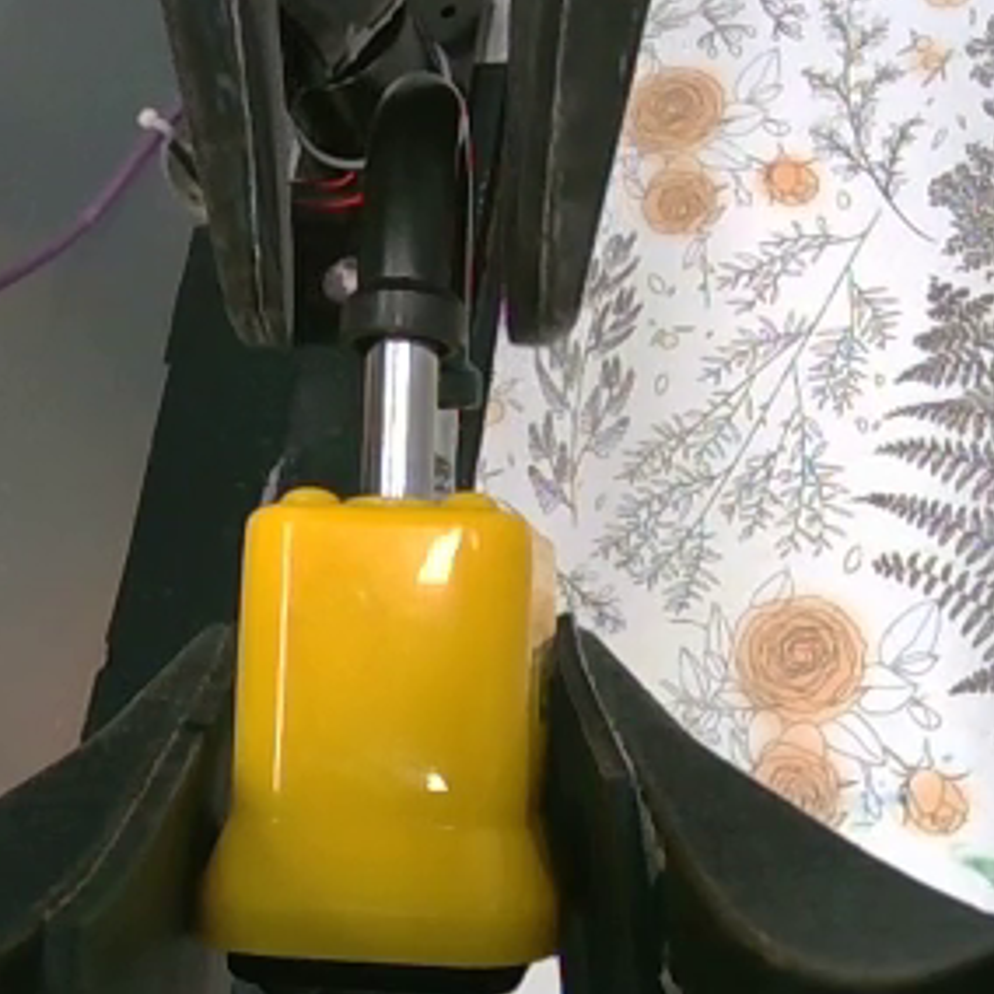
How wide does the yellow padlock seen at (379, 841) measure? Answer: 2.3 centimeters
